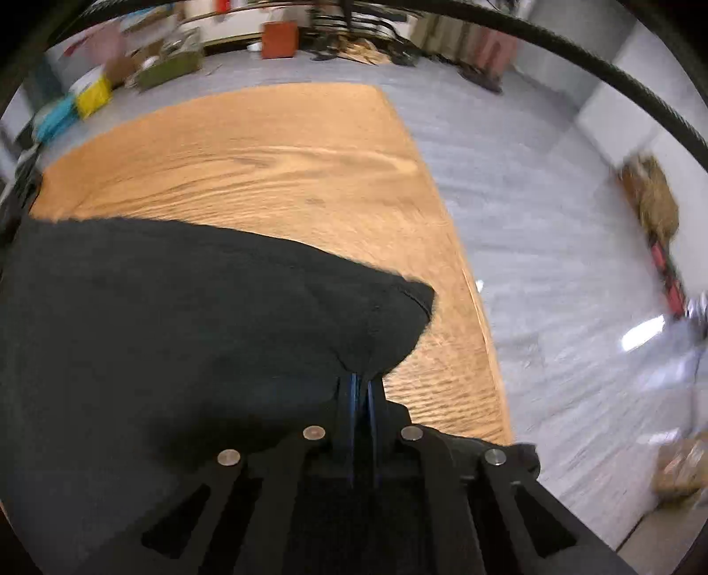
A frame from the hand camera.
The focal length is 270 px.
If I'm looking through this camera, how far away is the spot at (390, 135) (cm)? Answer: 24.1 centimetres
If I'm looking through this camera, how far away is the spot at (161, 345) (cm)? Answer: 12.8 centimetres
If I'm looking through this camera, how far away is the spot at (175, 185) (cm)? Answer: 18.6 centimetres
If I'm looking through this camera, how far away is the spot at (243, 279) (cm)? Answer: 15.0 centimetres
